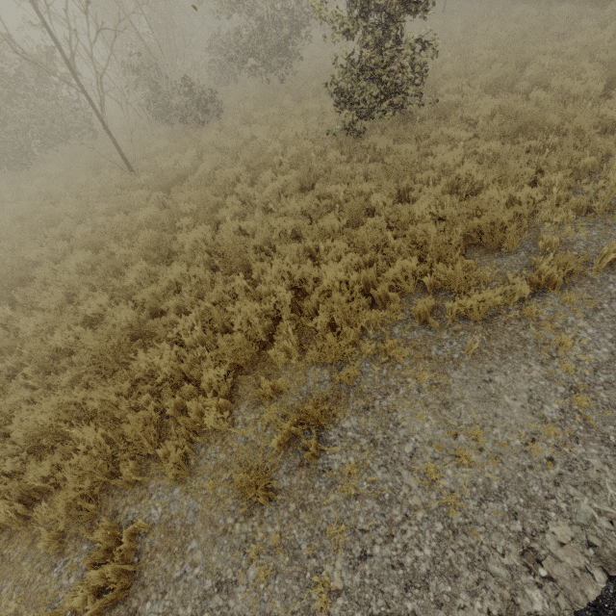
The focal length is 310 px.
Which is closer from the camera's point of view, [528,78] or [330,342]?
[330,342]

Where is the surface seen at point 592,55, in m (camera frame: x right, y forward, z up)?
(8.42, 9.12, 7.48)

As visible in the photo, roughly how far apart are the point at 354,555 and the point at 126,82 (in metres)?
20.6

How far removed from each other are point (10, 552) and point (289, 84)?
704 inches

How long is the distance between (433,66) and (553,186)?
10.4 meters

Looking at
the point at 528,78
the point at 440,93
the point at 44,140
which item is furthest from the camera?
the point at 44,140

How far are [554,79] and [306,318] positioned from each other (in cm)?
993

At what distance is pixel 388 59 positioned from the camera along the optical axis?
6.85 meters

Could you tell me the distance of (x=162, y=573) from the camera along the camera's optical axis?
307 centimetres

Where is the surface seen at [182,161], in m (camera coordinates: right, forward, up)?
(-4.58, 11.22, 5.35)

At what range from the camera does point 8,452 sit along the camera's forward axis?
4.38 metres

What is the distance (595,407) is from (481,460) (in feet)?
4.33

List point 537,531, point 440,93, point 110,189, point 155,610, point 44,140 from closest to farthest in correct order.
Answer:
point 537,531
point 155,610
point 440,93
point 110,189
point 44,140

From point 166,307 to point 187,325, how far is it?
1.18 metres

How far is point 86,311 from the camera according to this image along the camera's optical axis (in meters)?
6.27

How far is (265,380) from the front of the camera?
13.1ft

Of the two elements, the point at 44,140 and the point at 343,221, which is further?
the point at 44,140

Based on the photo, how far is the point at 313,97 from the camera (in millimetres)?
12898

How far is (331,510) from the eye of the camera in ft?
10.2

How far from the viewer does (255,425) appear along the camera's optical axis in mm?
3893

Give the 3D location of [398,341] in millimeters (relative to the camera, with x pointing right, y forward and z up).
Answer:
(1254, 4246, -458)

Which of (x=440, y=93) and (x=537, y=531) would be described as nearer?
(x=537, y=531)

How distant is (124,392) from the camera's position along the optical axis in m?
4.53
